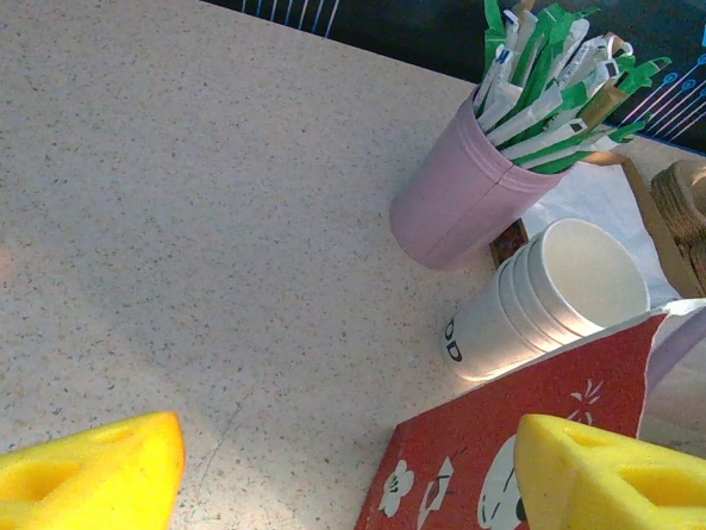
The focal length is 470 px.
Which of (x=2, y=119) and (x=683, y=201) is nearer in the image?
(x=2, y=119)

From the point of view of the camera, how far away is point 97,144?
1.353 feet

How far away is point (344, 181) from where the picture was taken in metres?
0.49

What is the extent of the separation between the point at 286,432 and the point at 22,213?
272 millimetres

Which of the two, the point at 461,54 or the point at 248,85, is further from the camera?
the point at 461,54

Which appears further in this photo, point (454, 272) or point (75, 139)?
point (454, 272)

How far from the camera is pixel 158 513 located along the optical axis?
0.08 m

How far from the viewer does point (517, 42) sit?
0.33m

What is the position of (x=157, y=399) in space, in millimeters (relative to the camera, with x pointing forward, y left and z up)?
(331, 142, -98)

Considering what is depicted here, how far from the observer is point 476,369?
39.9 centimetres

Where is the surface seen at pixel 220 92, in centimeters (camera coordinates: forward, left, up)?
(49.3, 14.2, 18.5)

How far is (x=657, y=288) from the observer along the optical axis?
0.53 metres

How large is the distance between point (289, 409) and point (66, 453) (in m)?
0.30

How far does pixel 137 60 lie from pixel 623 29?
0.61 metres

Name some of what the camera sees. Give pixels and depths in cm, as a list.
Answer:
- table [198, 220]: 41.1 cm

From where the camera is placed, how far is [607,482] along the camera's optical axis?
65 mm

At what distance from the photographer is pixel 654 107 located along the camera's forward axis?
737 mm

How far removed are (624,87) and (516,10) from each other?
9.9 cm
